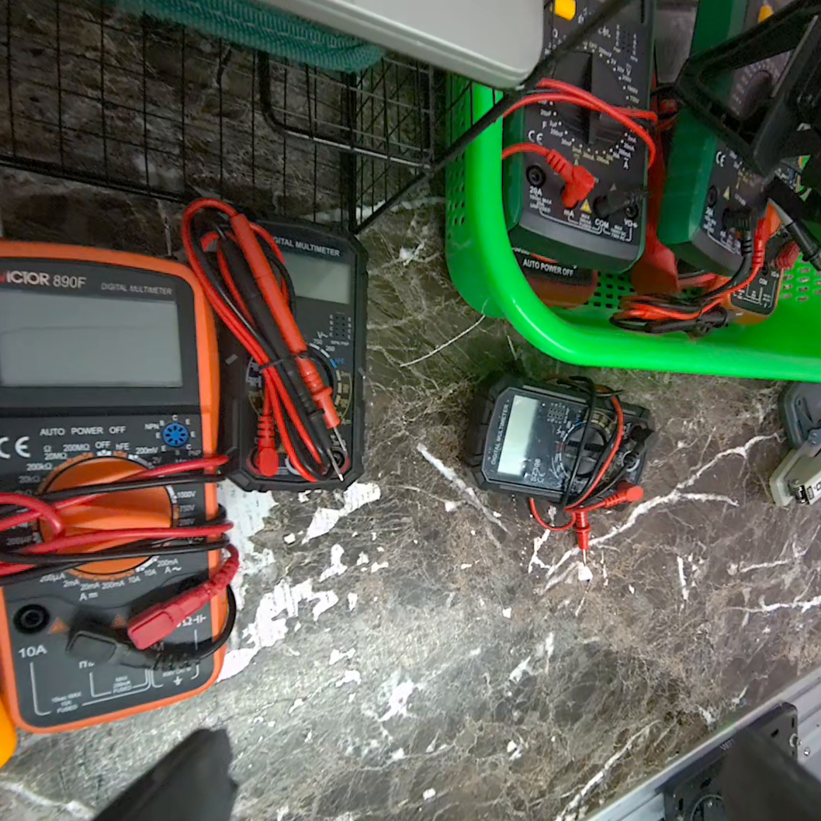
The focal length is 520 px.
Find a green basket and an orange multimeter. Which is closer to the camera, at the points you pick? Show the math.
Green basket: pixel (817, 341), depth ≈ 41.6 cm
Orange multimeter: pixel (98, 554), depth ≈ 18.9 cm
Depths: 18.9 < 41.6
Closer to the camera: orange multimeter
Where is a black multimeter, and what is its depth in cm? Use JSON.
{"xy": [326, 260], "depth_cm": 24.8}
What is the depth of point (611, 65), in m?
0.259
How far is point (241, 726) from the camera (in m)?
0.269
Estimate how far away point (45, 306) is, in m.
0.186
